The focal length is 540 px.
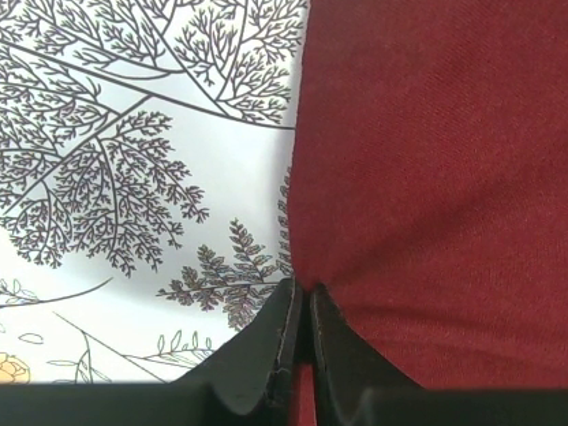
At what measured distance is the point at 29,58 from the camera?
4.79 inches

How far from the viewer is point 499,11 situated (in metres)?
0.114

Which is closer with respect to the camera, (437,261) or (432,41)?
(432,41)

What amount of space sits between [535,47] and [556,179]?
0.113ft

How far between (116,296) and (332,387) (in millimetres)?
94

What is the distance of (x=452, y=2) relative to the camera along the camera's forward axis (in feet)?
0.371

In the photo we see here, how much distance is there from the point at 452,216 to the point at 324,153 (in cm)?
3.8

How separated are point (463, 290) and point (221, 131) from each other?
79 mm

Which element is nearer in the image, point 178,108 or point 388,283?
point 178,108

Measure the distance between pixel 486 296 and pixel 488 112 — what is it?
0.054 metres

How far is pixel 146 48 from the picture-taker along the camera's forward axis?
12.0cm

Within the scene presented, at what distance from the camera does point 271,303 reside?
0.122 meters

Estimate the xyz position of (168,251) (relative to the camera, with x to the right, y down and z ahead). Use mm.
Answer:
(-31, 11, 146)

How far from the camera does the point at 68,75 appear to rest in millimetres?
123

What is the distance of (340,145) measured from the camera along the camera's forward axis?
0.425 feet

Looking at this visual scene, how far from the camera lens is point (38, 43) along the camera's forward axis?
12.0 centimetres

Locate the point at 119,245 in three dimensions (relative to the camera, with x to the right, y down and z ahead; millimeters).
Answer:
(-44, 9, 145)

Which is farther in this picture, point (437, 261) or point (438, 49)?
point (437, 261)

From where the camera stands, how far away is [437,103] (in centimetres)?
12.4

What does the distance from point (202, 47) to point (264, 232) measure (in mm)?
49

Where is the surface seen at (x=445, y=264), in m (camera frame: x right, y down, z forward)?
(0.044, 0.014, 0.144)
